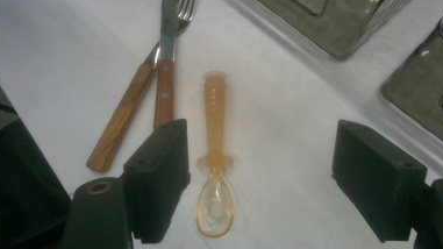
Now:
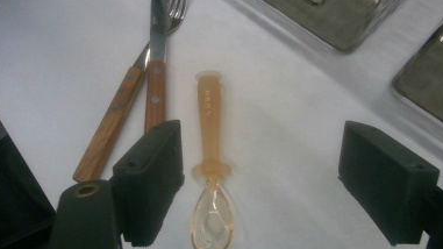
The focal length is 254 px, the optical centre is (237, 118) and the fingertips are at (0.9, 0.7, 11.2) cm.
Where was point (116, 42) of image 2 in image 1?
[127, 39]
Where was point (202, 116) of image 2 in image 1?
[208, 113]
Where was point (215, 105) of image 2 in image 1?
[220, 103]
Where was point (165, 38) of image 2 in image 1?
[174, 38]
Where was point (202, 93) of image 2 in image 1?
[209, 91]
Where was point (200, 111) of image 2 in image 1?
[206, 107]
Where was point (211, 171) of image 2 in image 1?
[214, 163]
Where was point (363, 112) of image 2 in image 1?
[353, 114]
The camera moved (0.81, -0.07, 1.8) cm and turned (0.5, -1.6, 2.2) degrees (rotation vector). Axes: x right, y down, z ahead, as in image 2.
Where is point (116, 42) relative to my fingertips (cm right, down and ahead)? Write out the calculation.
Match in image 1: (127, 39)
Lens distortion: small
Corrected for the turn = (127, 39) rotated by (-0.5, 1.6, -2.2) degrees = (133, 46)
Parallax in x = 133 - 116 = 17 px
Pixels from centre = 133 - 237 = -104 px
Depth = (focal length × move right - pixels from centre × move ahead) / parallax = (254 × 0.81 - (-104) × 1.8) / 17 = (205.74 - (-187.2)) / 17 = 392.94 / 17 = 23.1 cm
Right of the camera = (x - centre x) × depth / focal length = (116 - 237) × 23.1 / 254 = -11.0 cm
Down from the camera = (y - centre y) × depth / focal length = (42 - 118) × 23.1 / 254 = -6.9 cm
Offset = (right, down, depth) - fingertips = (-11.0, -6.9, 23.1) - (0.9, 0.7, 11.2) = (-11.9, -7.6, 11.9) cm
Is that point where the fingertips would close? no
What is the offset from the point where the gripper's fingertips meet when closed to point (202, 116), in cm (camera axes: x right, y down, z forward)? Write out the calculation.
Match in image 1: (208, 113)
Lens distortion: small
Corrected for the turn = (208, 113) rotated by (-0.5, 1.6, -2.2) degrees = (215, 116)
Parallax in x = 215 - 202 = 13 px
Pixels from centre = 215 - 237 = -22 px
Depth = (focal length × move right - pixels from centre × move ahead) / parallax = (254 × 0.81 - (-22) × 1.8) / 13 = (205.74 - (-39.6)) / 13 = 245.34 / 13 = 18.9 cm
Right of the camera = (x - centre x) × depth / focal length = (202 - 237) × 18.9 / 254 = -2.6 cm
Down from the camera = (y - centre y) × depth / focal length = (116 - 118) × 18.9 / 254 = -0.1 cm
Offset = (right, down, depth) - fingertips = (-2.6, -0.1, 18.9) - (0.9, 0.7, 11.2) = (-3.5, -0.8, 7.7) cm
Is that point where the fingertips would close? no
